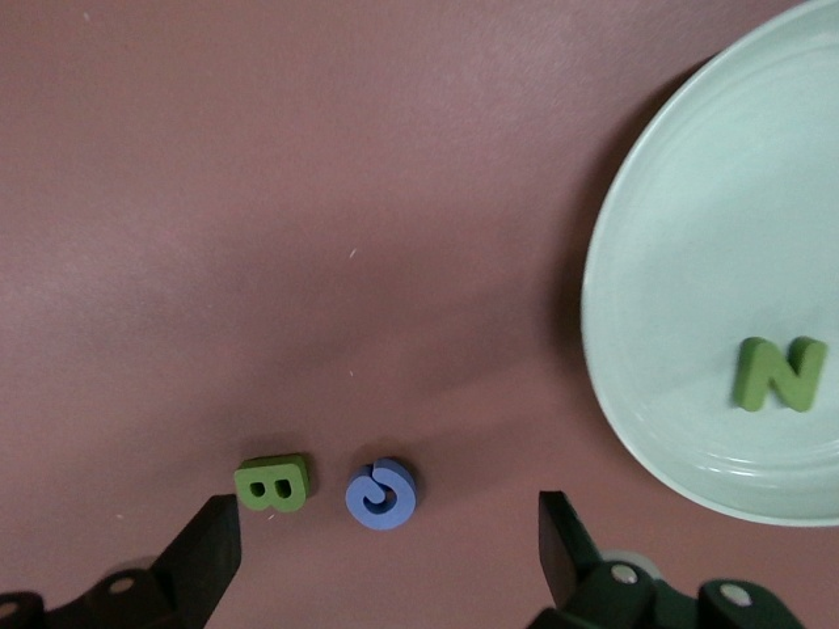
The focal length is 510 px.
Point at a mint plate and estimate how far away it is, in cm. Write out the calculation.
Pixel: (681, 235)
Edge pixels: (709, 62), (709, 507)
Apparent span = 507 - 62 = 445 px
True span ≈ 16.6 cm
Depth = focal length × true span / apparent span = 510 × 16.6 / 445 = 19.0 cm
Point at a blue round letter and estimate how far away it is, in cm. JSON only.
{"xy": [380, 493], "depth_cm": 22.8}
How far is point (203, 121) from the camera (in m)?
0.194
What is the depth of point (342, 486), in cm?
23.6
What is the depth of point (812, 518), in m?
0.207
